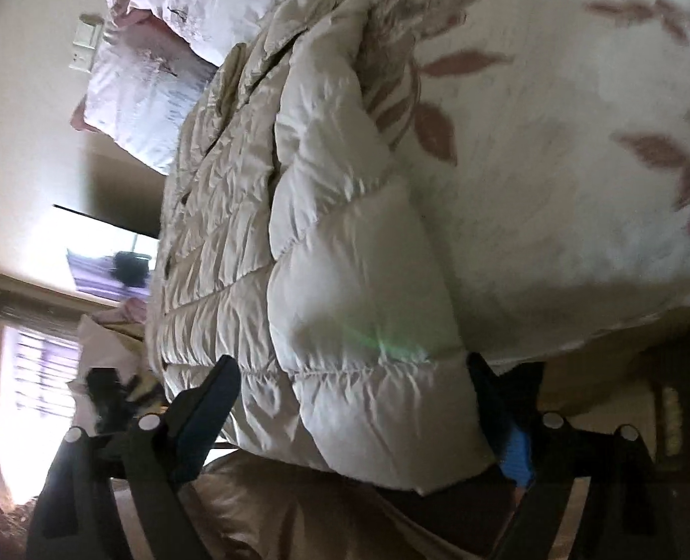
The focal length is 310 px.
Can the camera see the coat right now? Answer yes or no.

yes

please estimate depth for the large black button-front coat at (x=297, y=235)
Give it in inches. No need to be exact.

I don't see a large black button-front coat.

